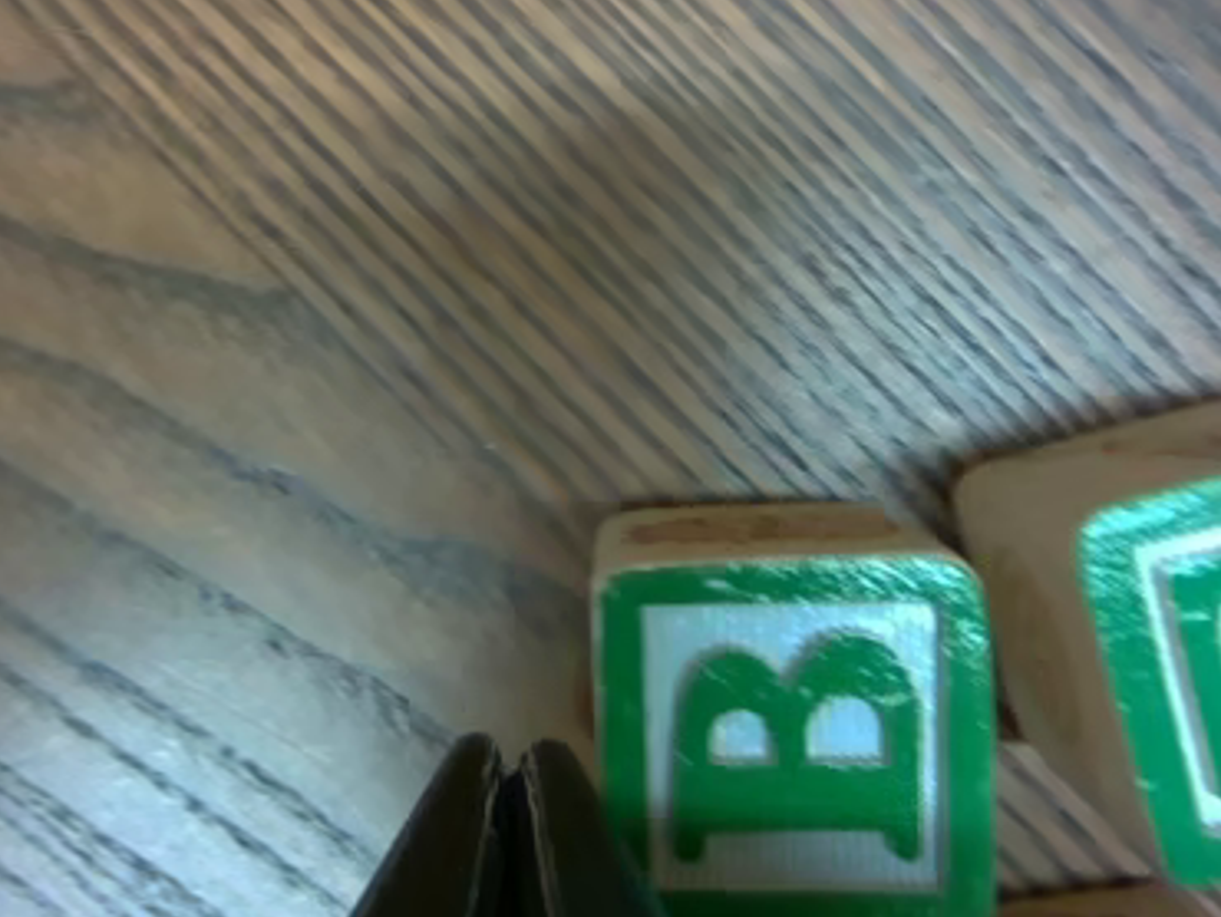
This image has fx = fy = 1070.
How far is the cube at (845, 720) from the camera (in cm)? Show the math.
Actual size ≈ 3.2 cm
Endpoints: (598, 720), (991, 720)
Size in pixels = 991 − 598 = 393 px
Distance = focal length × actual size / size in pixels = 1070 × 3.2 / 393 = 8.7 cm
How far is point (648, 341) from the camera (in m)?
0.113
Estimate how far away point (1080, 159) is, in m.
0.107
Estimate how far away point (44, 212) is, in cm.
11.9
